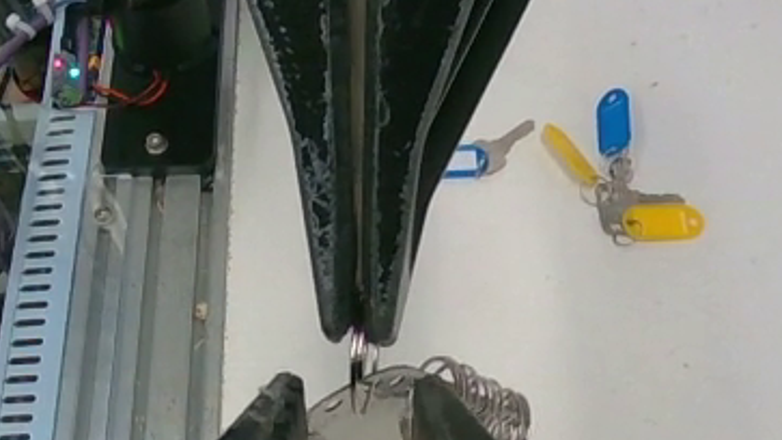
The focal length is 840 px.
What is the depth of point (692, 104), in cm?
53.3
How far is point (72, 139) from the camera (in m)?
0.53
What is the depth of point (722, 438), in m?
0.44
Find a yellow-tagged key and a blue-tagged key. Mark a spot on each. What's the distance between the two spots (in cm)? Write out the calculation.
Yellow-tagged key: at (649, 223), depth ~ 48.7 cm
Blue-tagged key: at (615, 108), depth ~ 51.5 cm
Offset in the image plane ~ 7.4 cm
Depth offset = 51.5 - 48.7 = 2.8 cm
Straight-line distance = sqrt(offset in the image plane**2 + depth offset**2) = sqrt(7.4**2 + 2.8**2) = 7.9 cm
